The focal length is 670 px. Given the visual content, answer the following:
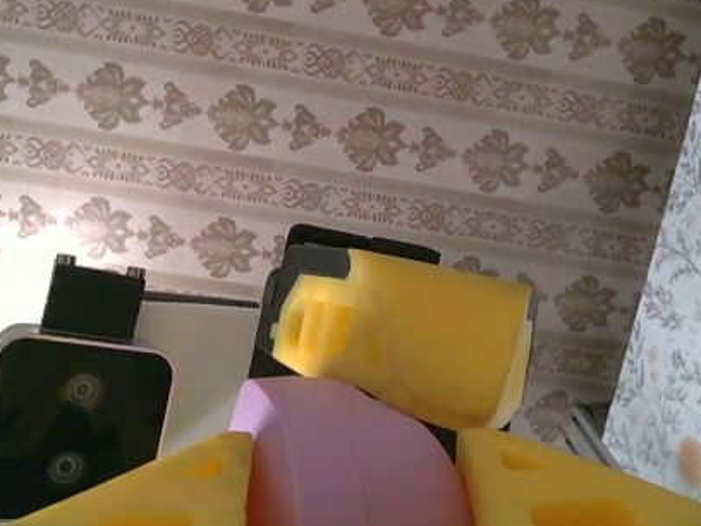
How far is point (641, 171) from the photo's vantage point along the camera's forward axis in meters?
0.719

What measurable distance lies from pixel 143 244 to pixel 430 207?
0.312 meters

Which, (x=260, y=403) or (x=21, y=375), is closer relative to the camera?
(x=260, y=403)

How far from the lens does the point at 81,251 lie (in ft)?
2.372

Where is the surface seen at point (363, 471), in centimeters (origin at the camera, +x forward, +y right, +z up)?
(8.0, 0.1, -2.4)

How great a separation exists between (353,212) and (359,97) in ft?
0.403

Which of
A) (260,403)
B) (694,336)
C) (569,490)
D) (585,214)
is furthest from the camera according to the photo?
(585,214)

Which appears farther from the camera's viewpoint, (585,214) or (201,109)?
(585,214)

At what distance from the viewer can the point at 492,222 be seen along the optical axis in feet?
2.401

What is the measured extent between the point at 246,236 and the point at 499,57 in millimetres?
326

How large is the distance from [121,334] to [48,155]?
586 millimetres

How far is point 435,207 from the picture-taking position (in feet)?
2.376

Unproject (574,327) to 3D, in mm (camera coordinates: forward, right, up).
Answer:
(771, 255, -72)

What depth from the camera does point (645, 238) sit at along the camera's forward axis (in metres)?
0.742

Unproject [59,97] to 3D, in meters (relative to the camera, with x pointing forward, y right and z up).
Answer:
(0.674, -0.299, 0.170)

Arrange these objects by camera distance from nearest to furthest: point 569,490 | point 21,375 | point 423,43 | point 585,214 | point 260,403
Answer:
point 569,490 → point 260,403 → point 21,375 → point 423,43 → point 585,214

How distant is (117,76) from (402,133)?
0.982ft

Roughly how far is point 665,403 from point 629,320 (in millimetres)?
168

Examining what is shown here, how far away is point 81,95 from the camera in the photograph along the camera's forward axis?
675 millimetres

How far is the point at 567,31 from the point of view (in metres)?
0.674

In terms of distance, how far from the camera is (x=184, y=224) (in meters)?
0.719

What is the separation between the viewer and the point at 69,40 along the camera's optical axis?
65.8cm

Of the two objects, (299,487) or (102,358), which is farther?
(102,358)
